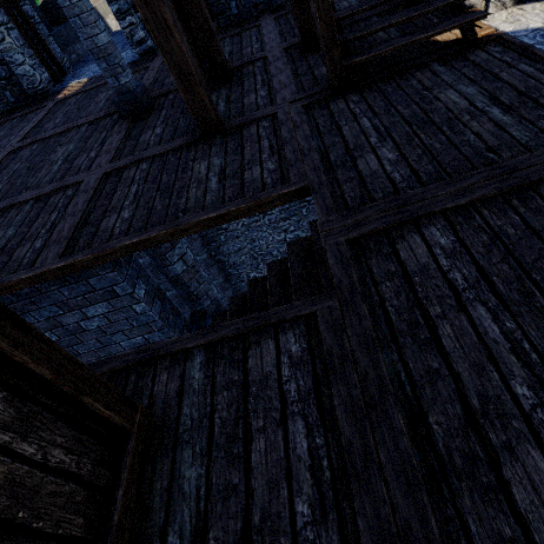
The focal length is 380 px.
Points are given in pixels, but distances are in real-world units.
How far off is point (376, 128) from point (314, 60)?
307 centimetres

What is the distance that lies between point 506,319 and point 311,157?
8.88 ft

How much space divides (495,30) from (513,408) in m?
5.35

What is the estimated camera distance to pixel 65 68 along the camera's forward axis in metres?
13.0

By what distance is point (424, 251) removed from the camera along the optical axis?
8.69 feet

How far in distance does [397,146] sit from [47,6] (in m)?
17.1

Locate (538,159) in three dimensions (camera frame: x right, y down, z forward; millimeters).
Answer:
(2138, -898, 2856)

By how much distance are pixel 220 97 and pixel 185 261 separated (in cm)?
318

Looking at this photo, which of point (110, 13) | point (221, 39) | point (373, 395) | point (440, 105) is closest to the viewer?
point (373, 395)

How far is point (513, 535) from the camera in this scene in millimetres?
1414

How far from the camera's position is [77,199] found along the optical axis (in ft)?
17.8

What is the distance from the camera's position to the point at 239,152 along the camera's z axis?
487 cm

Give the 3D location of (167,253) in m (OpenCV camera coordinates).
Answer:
(-1.33, -0.23, 5.09)

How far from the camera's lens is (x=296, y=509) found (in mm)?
1789

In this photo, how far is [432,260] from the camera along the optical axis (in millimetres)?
2564

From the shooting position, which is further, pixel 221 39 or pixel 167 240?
pixel 221 39

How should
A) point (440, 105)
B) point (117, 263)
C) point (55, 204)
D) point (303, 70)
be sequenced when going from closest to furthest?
point (440, 105) < point (117, 263) < point (55, 204) < point (303, 70)

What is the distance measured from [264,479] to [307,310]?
3.59 feet

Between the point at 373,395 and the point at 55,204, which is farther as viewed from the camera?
the point at 55,204

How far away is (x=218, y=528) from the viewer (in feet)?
6.11

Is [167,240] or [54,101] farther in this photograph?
[54,101]

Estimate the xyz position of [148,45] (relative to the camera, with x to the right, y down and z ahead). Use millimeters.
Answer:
(-3314, -6213, 11002)

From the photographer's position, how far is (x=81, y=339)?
5261 mm
